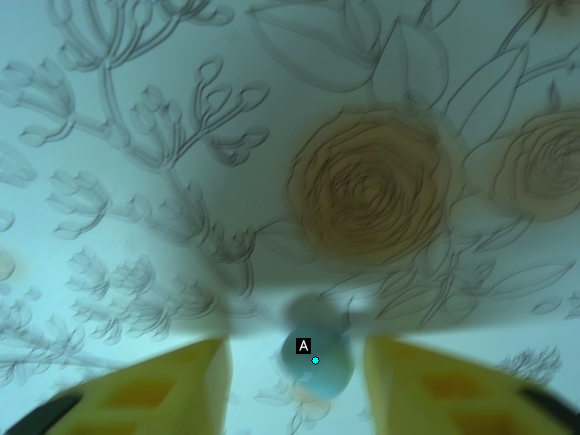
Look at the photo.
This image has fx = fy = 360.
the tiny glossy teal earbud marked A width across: 0.019 m
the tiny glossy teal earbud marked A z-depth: 0.087 m
